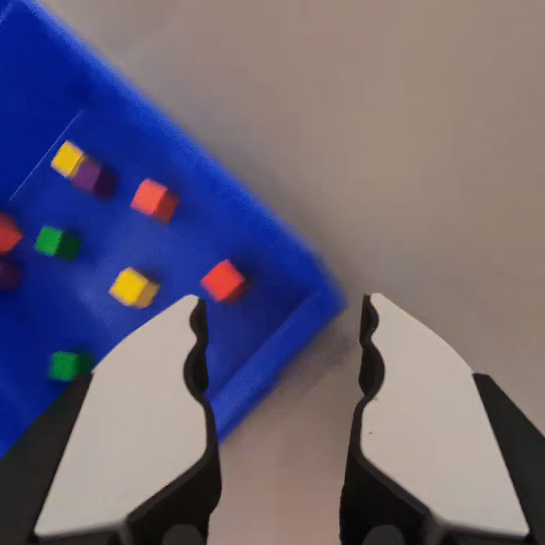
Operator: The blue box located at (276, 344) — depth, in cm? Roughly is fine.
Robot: 22 centimeters.
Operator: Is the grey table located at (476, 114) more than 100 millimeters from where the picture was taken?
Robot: Yes.
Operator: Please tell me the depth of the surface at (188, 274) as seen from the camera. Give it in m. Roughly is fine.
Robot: 0.30 meters.
